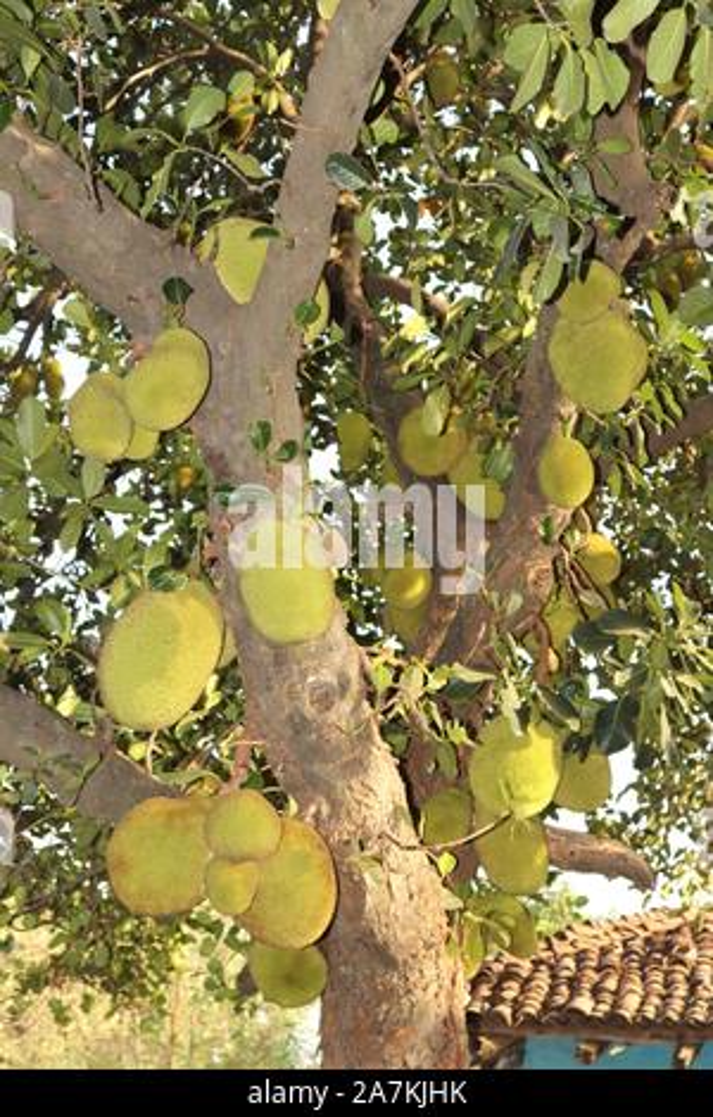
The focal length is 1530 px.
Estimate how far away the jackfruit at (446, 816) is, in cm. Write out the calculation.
Edge pixels: (446, 786), (446, 844)
Actual size ≈ 12.2 cm
Apparent size = 844 − 786 = 58 px
Distance from the camera = focal length × actual size ÷ apparent size = 1530 × 12.2 ÷ 58 = 321.8 cm
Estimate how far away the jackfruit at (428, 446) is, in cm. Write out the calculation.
Edge pixels: (400, 421), (461, 457)
Actual size ≈ 16.9 cm
Apparent size = √((461 − 400)² + (457 − 421)²) = 71 px
Distance from the camera = focal length × actual size ÷ apparent size = 1530 × 16.9 ÷ 71 = 364.2 cm
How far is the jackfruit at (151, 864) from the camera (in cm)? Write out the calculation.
Edge pixels: (157, 796), (157, 917)
Actual size ≈ 19.9 cm
Apparent size = 917 − 796 = 121 px
Distance from the camera = focal length × actual size ÷ apparent size = 1530 × 19.9 ÷ 121 = 251.6 cm
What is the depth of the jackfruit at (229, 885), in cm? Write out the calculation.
Edge pixels: (232, 860), (232, 918)
Actual size ≈ 9.2 cm
Apparent size = 918 − 860 = 58 px
Distance from the camera = focal length × actual size ÷ apparent size = 1530 × 9.2 ÷ 58 = 242.7 cm
